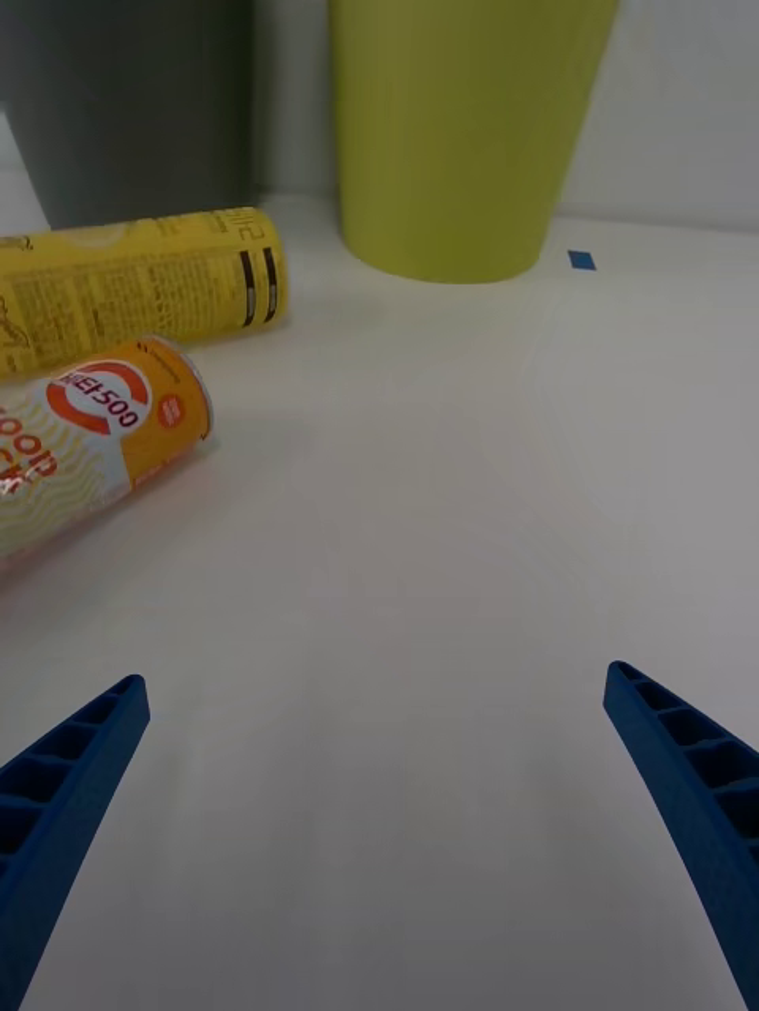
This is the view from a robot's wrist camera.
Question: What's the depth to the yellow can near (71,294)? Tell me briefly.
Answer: The distance between the lens and the yellow can near (71,294) is 29.3 centimetres.

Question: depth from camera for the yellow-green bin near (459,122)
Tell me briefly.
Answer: From the viewpoint of this photo, the yellow-green bin near (459,122) is 36.3 centimetres away.

